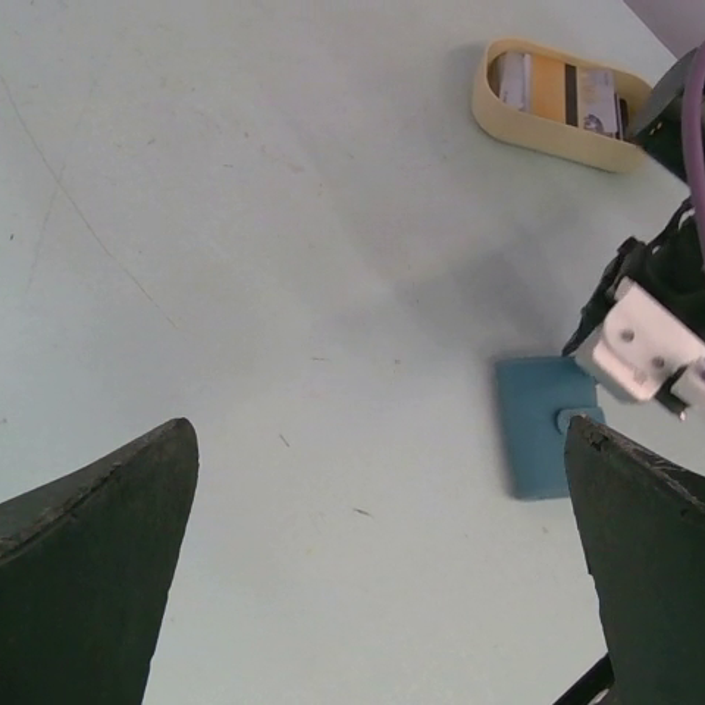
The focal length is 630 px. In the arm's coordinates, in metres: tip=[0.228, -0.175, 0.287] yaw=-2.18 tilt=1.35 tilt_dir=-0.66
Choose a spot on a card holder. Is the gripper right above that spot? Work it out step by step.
Card holder: pixel (539, 426)
Going straight down, the gripper lands at: (276, 577)
Error right in the image ≈ 0.180 m
Error up in the image ≈ 0.106 m
Image right, in the arm's axes = (cos(yaw), sin(yaw)) = (cos(-2.18), sin(-2.18)) = (-0.572, -0.820)
Image up, in the arm's axes = (-sin(yaw), cos(yaw)) = (0.820, -0.572)
Move = error right × image right + error up × image up = 0.180 × (-0.572, -0.820) + 0.106 × (0.820, -0.572) = (-0.016, -0.208) m
New position = tip + move = (0.228, -0.175) + (-0.016, -0.208) = (0.212, -0.383) m
Length of the move = √((-0.016)² + (-0.208)²) = 0.209 m
Lined up (within 0.02 m)? 0.209 ≥ 0.02, so no
